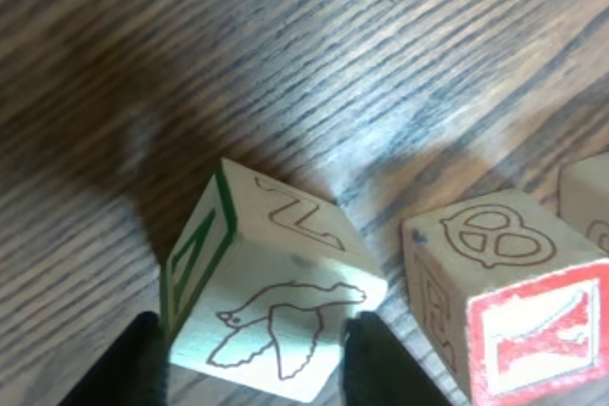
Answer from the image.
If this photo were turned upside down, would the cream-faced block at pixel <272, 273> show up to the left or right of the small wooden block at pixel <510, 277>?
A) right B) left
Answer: A
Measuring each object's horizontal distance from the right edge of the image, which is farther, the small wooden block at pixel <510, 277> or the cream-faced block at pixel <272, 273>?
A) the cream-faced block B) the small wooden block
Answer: A
